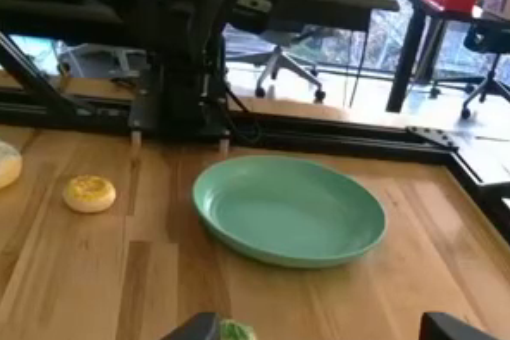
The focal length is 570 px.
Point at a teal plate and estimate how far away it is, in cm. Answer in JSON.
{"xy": [285, 209], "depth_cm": 60.6}
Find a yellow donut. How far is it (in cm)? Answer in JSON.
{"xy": [88, 190], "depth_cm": 54.9}
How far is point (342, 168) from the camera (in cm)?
71.9
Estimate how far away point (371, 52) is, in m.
3.498
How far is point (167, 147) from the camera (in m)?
0.689
